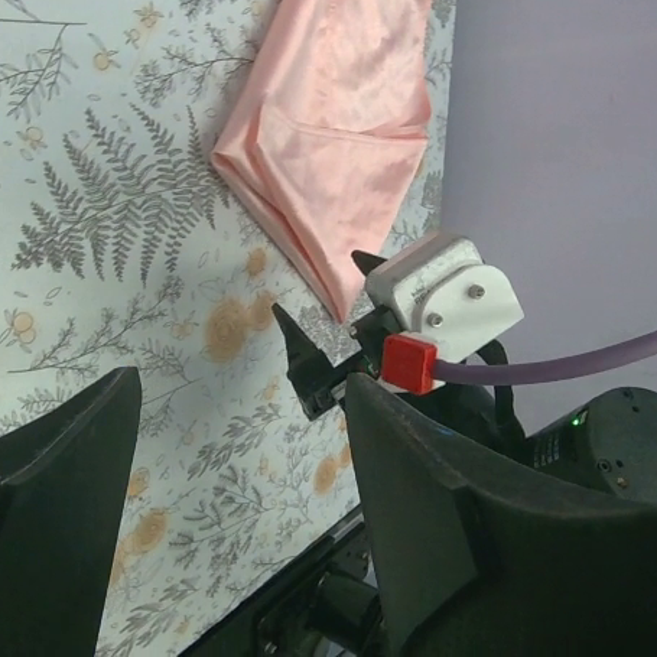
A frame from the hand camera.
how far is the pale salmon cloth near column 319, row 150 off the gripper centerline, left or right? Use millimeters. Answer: For the pale salmon cloth near column 319, row 150: 57 mm right.
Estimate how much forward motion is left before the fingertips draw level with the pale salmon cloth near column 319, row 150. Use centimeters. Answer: Something like 30.1 cm.
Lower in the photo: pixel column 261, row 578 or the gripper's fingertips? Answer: In the photo, pixel column 261, row 578 appears lower than the gripper's fingertips.
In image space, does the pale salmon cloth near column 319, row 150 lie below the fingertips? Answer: No.
